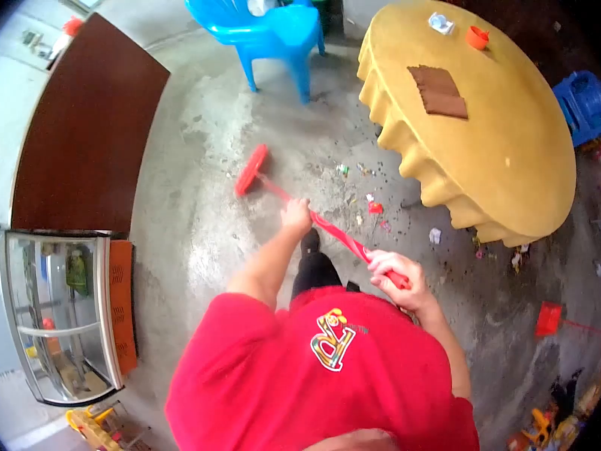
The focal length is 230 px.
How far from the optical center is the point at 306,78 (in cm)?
126.3

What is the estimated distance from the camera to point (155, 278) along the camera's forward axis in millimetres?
1402

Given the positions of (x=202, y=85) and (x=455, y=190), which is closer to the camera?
(x=455, y=190)

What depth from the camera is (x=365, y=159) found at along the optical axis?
1.270 meters

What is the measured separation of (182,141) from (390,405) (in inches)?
67.67

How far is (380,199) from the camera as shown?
124.5 cm

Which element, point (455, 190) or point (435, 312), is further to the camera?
point (455, 190)

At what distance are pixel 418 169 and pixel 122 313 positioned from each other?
190.6 centimetres

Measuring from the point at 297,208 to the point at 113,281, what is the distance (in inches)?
55.40

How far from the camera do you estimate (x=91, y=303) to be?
97.5 cm

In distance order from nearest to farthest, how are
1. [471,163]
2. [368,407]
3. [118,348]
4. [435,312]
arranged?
[368,407] < [435,312] < [471,163] < [118,348]

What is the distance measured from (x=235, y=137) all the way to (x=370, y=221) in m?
0.982

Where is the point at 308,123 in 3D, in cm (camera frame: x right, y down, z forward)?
(5.6, -61.9, 130.6)

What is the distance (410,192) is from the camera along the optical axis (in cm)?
120.0

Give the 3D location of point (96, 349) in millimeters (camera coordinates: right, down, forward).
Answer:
(-1390, 839, 921)

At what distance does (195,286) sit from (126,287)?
1.821 ft

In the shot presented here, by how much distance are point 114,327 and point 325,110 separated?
6.730 feet

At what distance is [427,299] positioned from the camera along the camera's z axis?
32.3 cm

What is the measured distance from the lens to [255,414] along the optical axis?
138 millimetres

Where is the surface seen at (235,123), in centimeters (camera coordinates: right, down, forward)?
(-41.8, -67.7, 136.8)

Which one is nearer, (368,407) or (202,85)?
(368,407)

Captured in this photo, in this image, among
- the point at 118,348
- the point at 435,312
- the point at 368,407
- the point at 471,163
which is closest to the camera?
the point at 368,407

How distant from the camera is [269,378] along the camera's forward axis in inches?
6.77
